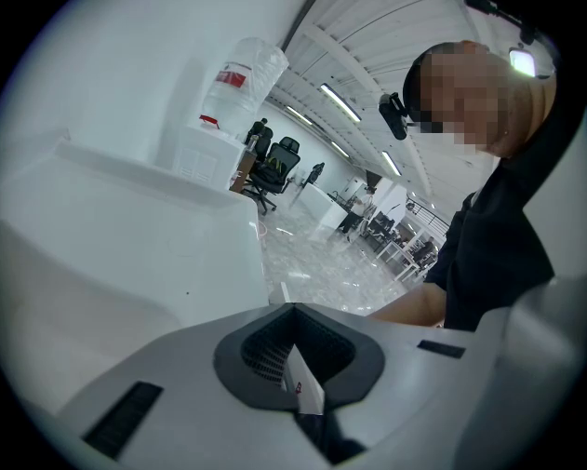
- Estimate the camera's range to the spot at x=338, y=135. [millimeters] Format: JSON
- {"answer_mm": 4946}
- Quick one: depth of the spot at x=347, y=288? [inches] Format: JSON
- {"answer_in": 74.6}
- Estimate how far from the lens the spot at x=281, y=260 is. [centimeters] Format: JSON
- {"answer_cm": 154.5}
